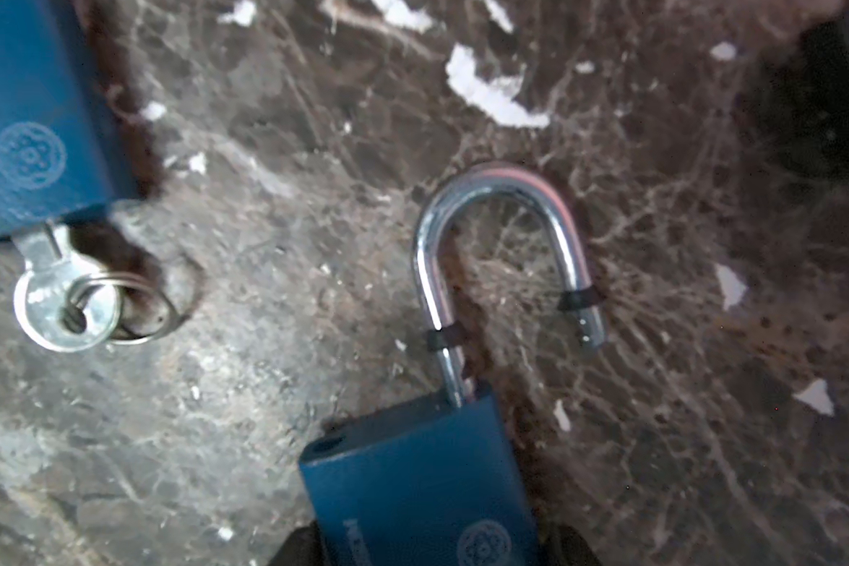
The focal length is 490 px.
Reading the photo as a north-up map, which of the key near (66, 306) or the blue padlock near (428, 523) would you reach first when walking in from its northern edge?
the key

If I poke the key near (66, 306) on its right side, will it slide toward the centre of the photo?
no

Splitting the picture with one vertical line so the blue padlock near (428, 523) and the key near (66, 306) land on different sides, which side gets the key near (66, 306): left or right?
left

